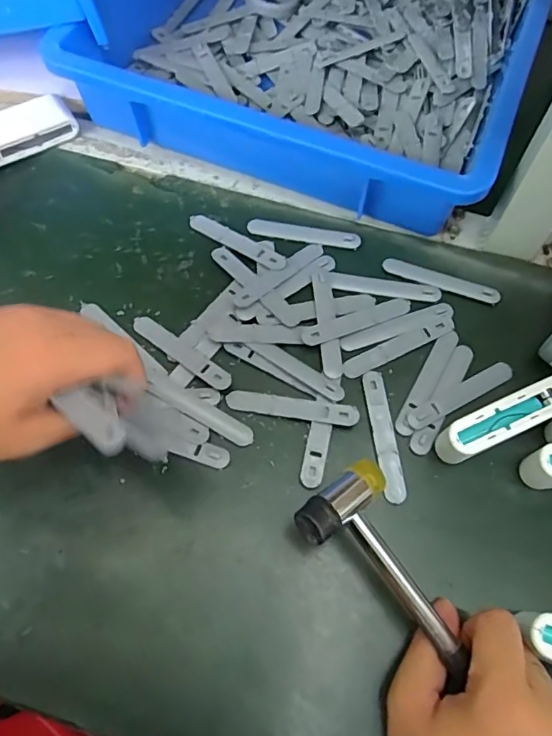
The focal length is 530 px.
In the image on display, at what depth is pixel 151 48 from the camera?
20.81 inches

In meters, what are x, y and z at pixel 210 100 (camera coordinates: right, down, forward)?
(-0.051, -0.212, 0.416)

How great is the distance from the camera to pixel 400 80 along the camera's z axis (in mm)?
485

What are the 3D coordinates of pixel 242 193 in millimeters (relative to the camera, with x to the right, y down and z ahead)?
(-30, -157, 474)

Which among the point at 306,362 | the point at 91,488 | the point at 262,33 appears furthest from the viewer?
the point at 262,33

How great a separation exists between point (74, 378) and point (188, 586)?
0.504 ft

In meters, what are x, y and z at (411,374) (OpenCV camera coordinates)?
(0.103, 0.005, 0.399)

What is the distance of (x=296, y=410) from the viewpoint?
0.383 m

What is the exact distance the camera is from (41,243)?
1.477 feet

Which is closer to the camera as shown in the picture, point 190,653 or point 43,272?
point 190,653

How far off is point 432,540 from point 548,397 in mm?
123

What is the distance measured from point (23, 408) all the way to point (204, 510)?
0.449 ft

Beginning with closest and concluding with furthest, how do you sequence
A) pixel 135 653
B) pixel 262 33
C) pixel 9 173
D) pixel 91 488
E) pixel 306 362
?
pixel 135 653, pixel 91 488, pixel 306 362, pixel 9 173, pixel 262 33

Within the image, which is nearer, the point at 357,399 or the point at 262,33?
the point at 357,399

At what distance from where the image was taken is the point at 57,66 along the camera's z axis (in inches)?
17.04

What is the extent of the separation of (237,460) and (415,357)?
157 millimetres

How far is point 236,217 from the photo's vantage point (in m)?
0.461

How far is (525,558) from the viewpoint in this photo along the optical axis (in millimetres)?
349

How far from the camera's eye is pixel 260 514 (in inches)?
14.06

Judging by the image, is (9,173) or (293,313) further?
(9,173)

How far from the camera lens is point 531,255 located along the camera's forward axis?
43.8 centimetres

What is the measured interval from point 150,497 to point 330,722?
0.579 ft
